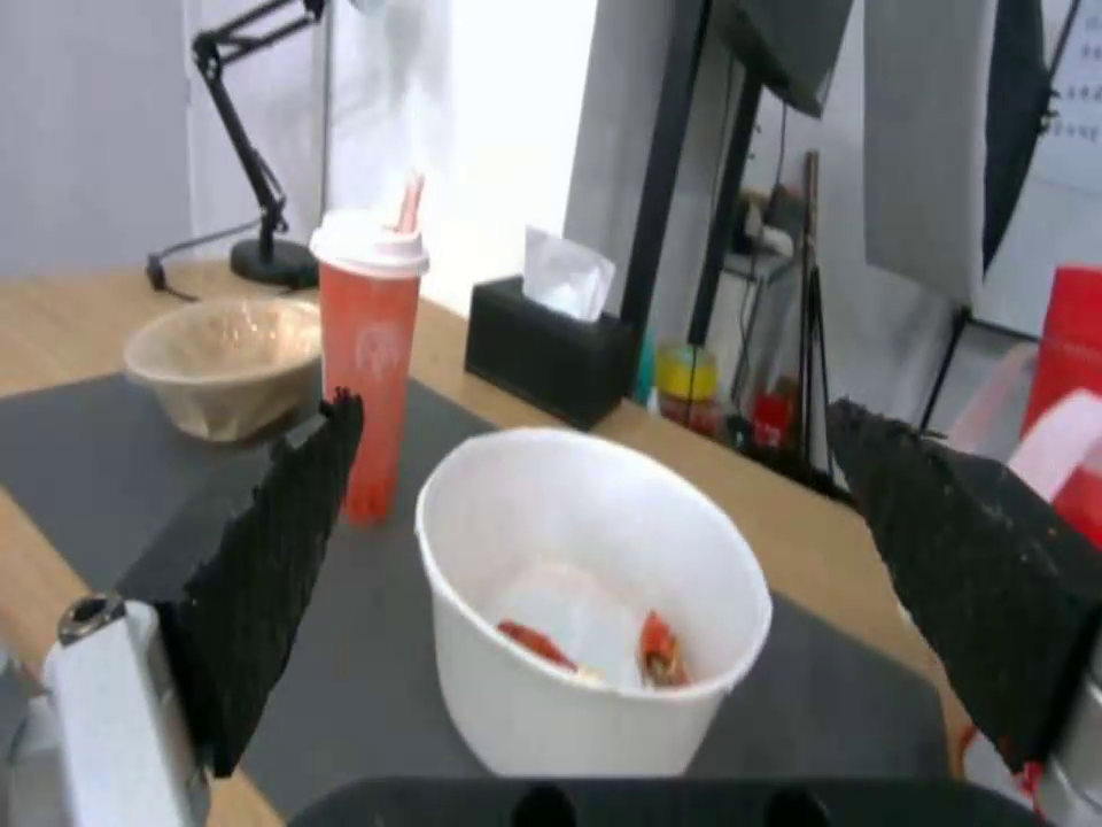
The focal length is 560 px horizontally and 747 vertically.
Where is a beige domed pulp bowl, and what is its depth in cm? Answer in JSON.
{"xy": [247, 383], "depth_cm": 49.4}
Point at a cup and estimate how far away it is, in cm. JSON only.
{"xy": [373, 265], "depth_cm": 41.6}
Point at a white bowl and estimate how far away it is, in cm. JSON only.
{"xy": [560, 532], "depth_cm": 49.4}
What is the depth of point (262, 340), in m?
0.63
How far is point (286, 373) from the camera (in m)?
0.53
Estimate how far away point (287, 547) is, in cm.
9.5
